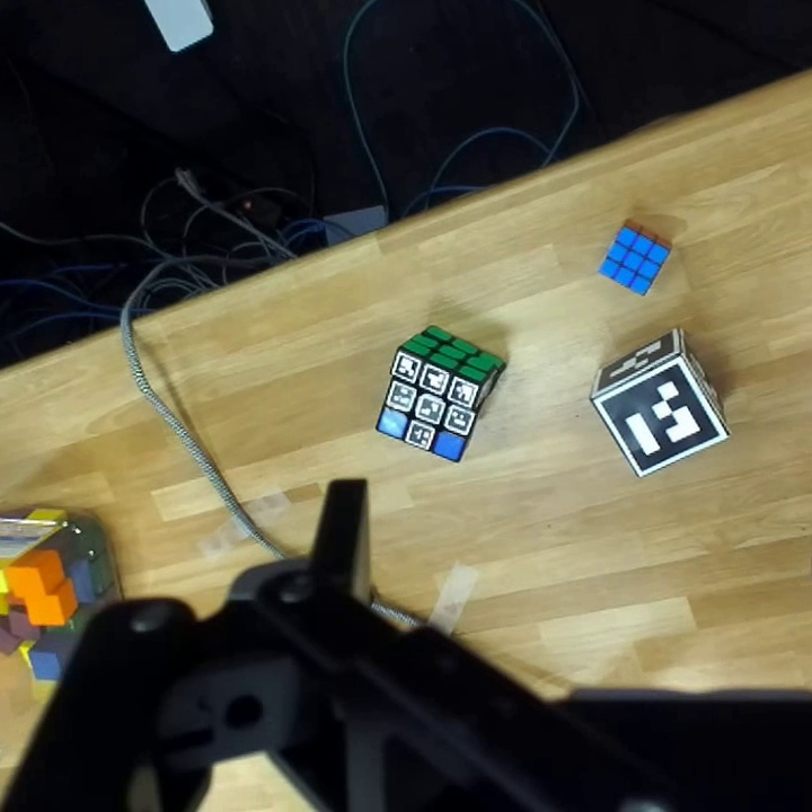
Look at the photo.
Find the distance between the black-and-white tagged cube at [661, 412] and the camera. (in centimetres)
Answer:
46.3 centimetres
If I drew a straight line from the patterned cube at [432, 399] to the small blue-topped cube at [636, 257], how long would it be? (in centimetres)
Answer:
14.2 centimetres
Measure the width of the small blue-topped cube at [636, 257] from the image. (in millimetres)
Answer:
31 millimetres
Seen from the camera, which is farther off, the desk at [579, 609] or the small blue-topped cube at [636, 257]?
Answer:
the desk
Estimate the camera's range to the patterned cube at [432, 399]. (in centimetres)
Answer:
48.9 centimetres
